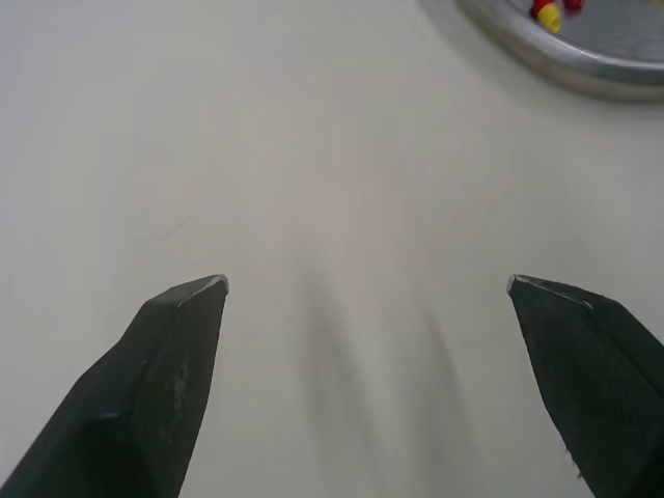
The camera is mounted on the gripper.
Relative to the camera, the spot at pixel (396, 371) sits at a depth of 14 centimetres.
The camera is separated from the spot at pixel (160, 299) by 8 centimetres.
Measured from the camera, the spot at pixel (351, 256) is 15 centimetres away.
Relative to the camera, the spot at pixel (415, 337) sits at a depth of 14 centimetres.
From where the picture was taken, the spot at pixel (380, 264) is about 15 centimetres away.
